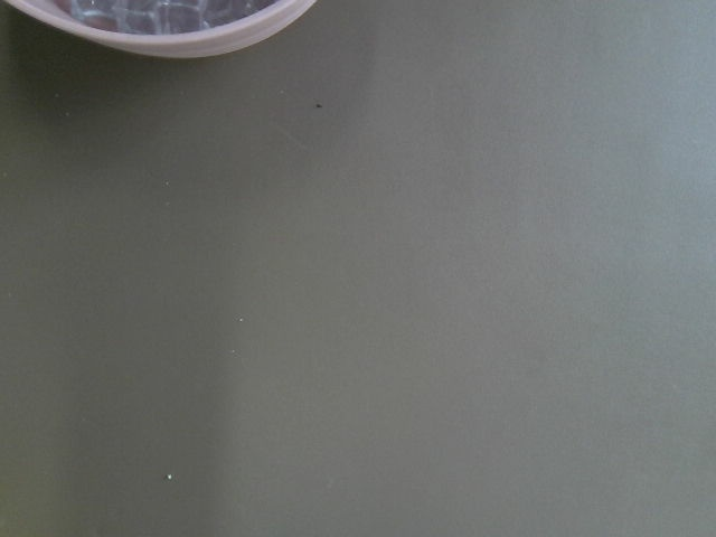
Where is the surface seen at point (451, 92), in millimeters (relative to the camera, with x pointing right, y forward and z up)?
(54, 304, 103)

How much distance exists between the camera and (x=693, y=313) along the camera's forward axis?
1.059 ft

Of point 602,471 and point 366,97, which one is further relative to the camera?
point 602,471

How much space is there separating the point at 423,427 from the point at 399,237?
0.117m

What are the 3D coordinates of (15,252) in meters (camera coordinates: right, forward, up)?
(-0.196, 0.293, 0.008)

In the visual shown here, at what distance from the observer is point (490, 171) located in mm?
309

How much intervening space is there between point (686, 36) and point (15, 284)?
42.2cm

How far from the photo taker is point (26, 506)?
303 mm

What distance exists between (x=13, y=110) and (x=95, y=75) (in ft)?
0.162

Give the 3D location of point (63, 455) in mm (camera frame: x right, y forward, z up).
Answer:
(-174, 302, -111)

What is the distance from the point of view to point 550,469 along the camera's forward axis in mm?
323

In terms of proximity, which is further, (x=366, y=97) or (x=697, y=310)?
(x=697, y=310)

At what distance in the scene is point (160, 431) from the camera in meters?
0.305

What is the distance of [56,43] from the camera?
28.8 centimetres

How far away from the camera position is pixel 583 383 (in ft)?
1.052

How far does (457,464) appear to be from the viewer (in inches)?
12.54

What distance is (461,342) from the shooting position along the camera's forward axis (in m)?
0.314

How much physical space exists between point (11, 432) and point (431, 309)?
0.838 feet

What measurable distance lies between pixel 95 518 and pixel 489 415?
9.59 inches

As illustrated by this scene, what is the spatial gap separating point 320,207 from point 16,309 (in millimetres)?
183

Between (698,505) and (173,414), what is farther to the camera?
(698,505)
